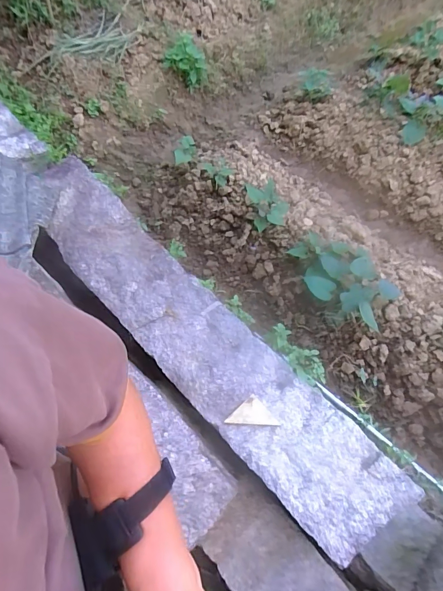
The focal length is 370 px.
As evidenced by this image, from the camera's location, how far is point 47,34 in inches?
77.65

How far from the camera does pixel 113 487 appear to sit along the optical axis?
0.301 m

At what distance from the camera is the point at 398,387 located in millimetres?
1553

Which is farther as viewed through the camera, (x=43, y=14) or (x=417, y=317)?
(x=43, y=14)

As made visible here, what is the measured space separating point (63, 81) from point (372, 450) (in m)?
2.235

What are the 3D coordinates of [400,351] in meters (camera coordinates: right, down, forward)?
(0.760, 0.238, 1.560)

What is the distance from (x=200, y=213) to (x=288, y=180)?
0.556 metres

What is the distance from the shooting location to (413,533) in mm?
869

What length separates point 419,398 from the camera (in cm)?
152.0

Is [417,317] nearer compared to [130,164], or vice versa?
[417,317]

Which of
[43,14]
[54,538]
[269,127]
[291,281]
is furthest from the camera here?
[269,127]

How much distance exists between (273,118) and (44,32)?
136.6 centimetres

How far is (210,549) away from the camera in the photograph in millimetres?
857

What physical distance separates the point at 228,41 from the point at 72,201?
1957 mm

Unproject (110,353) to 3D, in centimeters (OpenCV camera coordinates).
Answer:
(-8.7, 4.6, 28.9)

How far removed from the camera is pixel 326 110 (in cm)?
224.3

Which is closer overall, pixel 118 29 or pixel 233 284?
pixel 233 284

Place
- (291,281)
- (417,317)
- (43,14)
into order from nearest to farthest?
(417,317), (291,281), (43,14)

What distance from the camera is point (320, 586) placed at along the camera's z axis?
0.834m

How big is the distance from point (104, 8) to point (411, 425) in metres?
2.652

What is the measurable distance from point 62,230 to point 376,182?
172.3 cm

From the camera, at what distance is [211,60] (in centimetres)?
237.2

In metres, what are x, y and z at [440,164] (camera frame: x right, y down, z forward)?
(1.178, -0.704, 1.979)
